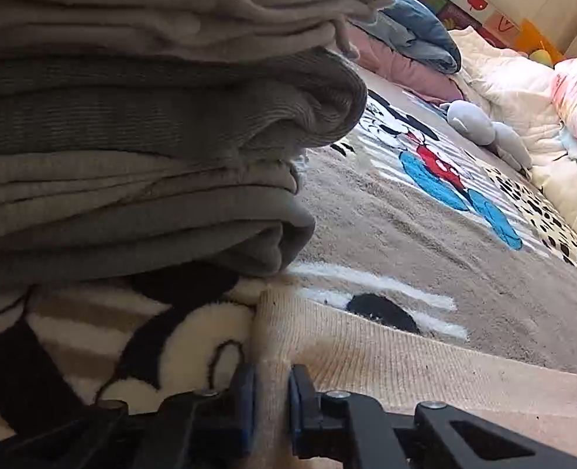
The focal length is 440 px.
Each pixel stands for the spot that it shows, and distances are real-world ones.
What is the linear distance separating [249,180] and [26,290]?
0.312ft

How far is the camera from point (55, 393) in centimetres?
11.4

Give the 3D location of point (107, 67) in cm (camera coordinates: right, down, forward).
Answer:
(-5.3, -5.1, 11.5)

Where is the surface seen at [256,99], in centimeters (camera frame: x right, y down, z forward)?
(-1.1, -4.8, 15.0)

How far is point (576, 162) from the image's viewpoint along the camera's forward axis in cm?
90.0

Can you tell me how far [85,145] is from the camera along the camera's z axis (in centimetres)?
12.3

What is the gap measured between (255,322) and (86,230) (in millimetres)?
77

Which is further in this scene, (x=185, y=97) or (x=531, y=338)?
(x=531, y=338)

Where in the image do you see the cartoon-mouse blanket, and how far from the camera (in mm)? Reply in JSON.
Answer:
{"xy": [384, 222], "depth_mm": 317}

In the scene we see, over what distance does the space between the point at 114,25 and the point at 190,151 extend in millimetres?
54

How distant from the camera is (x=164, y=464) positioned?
6.6 centimetres

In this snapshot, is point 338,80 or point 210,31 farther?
point 338,80

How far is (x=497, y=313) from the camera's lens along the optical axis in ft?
0.978

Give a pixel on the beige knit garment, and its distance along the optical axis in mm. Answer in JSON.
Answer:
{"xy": [414, 363], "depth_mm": 183}

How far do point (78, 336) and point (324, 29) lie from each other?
0.446ft

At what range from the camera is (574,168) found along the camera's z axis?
0.878m

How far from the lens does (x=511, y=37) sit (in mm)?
1431

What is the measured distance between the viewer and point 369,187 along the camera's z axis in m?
0.356

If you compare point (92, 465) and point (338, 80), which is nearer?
point (92, 465)
